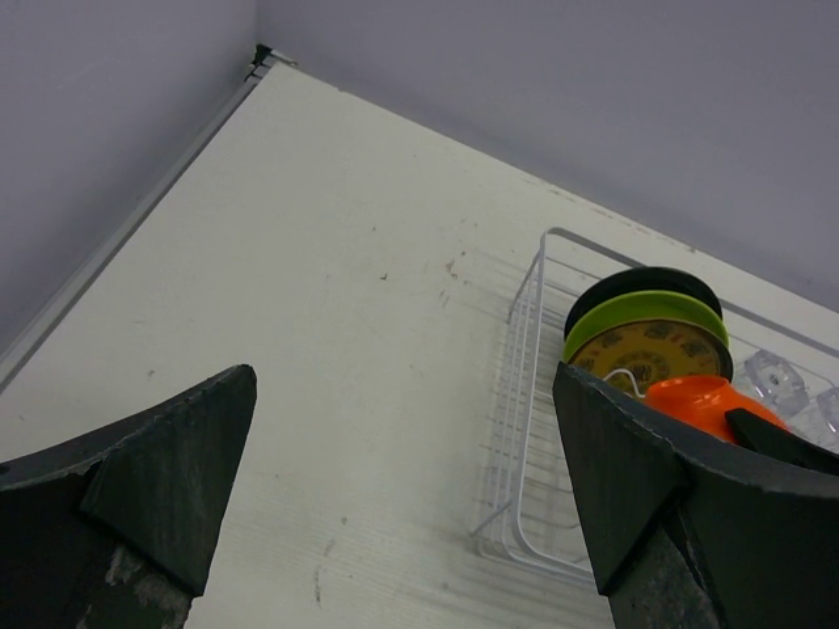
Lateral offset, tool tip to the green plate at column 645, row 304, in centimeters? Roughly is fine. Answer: 20 cm right.
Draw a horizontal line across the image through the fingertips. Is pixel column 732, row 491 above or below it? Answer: Below.
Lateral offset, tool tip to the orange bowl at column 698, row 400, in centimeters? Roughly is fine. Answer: 17 cm right.
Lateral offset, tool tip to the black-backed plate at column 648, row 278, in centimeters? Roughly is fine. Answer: 21 cm right.
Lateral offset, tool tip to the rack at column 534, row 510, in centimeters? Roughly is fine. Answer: 10 cm right.
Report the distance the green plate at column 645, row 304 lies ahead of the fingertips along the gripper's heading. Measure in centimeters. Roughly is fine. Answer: 23 cm.
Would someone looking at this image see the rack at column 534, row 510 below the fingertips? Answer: Yes.
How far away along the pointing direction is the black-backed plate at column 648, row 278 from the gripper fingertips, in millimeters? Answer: 258 mm.
